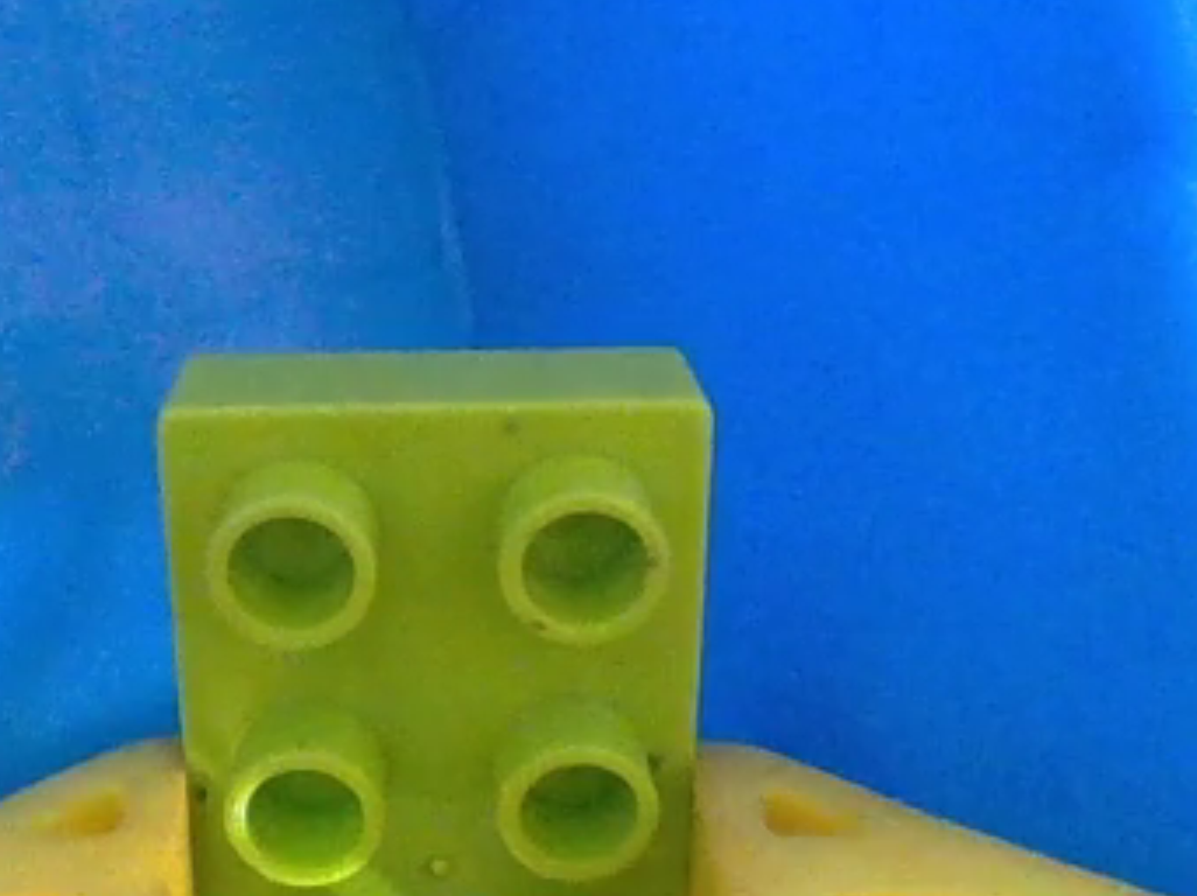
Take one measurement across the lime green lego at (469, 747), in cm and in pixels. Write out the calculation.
Actual span ≈ 3.0 cm
Endpoints: (187, 747), (694, 747)
Span in the image = 694 - 187 = 507 px
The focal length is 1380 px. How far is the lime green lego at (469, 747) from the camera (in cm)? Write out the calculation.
Depth = focal length × actual span / span in the image = 1380 × 3.0 / 507 = 8.2 cm
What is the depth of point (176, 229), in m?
0.164
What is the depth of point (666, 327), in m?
0.136
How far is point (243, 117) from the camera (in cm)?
16.7
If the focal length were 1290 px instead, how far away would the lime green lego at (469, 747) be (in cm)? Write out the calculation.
Depth = focal length × actual span / span in the image = 1290 × 3.0 / 507 = 7.6 cm
